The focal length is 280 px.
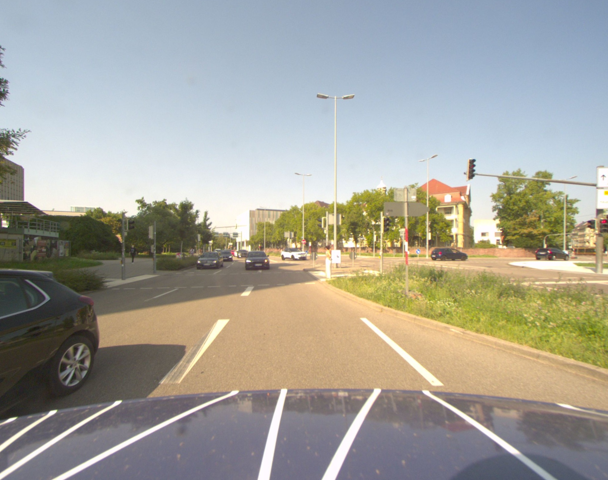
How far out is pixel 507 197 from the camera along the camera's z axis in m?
74.7

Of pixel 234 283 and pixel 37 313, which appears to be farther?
pixel 234 283

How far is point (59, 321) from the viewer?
2.72 metres

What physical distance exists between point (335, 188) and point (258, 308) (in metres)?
13.5

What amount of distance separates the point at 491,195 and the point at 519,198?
618cm

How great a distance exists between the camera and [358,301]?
25.8 ft

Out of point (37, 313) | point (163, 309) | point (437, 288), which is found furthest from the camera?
point (437, 288)

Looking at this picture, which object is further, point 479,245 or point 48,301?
point 479,245

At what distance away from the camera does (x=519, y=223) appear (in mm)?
70716

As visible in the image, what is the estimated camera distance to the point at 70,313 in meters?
2.95

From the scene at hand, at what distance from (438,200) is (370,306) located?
2918 inches

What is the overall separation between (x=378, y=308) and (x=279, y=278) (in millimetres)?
8860

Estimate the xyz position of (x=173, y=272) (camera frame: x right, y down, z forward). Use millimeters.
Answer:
(-9552, 2399, 19234)

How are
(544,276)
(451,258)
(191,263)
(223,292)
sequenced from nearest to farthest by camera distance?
(223,292), (544,276), (191,263), (451,258)

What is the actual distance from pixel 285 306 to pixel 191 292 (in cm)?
486

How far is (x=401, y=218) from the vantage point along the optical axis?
7.05 metres

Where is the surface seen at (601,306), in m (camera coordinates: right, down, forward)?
(5.65, 1.30, 5.70)

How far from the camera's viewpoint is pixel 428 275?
949 centimetres

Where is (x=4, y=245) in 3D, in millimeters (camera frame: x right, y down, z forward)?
(-19236, 362, 16251)

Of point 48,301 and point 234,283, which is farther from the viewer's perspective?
point 234,283

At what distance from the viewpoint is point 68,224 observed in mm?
36137

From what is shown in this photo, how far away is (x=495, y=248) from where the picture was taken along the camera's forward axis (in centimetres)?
6932

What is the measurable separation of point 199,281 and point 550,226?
83.8 metres
